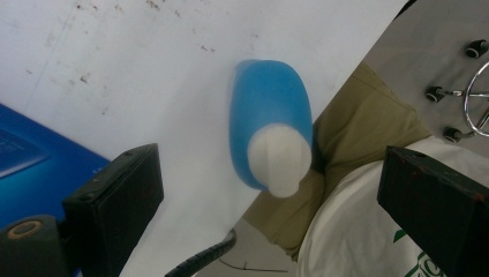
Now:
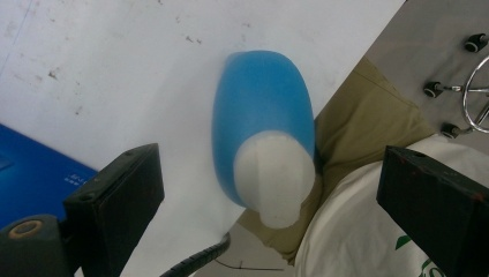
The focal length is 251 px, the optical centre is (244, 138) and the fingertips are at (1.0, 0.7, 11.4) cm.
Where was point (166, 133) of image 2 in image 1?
[183, 130]
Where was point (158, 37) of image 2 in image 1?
[177, 46]
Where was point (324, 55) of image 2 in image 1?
[324, 62]
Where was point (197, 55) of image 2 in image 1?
[211, 63]
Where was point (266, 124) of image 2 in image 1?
[274, 118]
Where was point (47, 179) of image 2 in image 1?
[79, 171]
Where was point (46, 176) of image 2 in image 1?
[78, 168]
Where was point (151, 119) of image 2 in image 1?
[169, 118]
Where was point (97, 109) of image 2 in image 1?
[121, 109]
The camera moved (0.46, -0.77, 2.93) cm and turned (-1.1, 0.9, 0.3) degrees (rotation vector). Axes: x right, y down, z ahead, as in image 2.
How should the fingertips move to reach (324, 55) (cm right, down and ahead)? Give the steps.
Same point in image 1: (324, 62)
Lens distortion: small
Without the rotation = (324, 62) rotated by (1.1, -0.9, -0.3) degrees = (320, 57)
Disparity in x = 320 - 324 = -4 px, too small to triangulate
Estimated depth ≈ 26.4 cm
Right of the camera = (x - centre x) * depth / focal length = (324 - 244) * 26.4 / 251 = 8.4 cm
Down from the camera = (y - centre y) * depth / focal length = (55 - 138) * 26.4 / 251 = -8.7 cm
From the fingertips = (right, down, depth) - fingertips = (8.4, -8.7, 26.4) - (1.0, 0.7, 11.4) = (7.4, -9.4, 15.0) cm
Is that point where the fingertips would close? no
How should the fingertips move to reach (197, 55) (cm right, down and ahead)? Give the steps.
Same point in image 1: (211, 63)
Lens distortion: small
Without the rotation = (211, 63) rotated by (1.1, -0.9, -0.3) degrees = (206, 58)
Disparity in x = 206 - 197 = 9 px, too small to triangulate
Estimated depth ≈ 25.3 cm
Right of the camera = (x - centre x) * depth / focal length = (197 - 244) * 25.3 / 251 = -4.7 cm
Down from the camera = (y - centre y) * depth / focal length = (55 - 138) * 25.3 / 251 = -8.4 cm
From the fingertips = (right, down, depth) - fingertips = (-4.7, -8.4, 25.3) - (1.0, 0.7, 11.4) = (-5.7, -9.1, 13.9) cm
Is that point where the fingertips would close? no
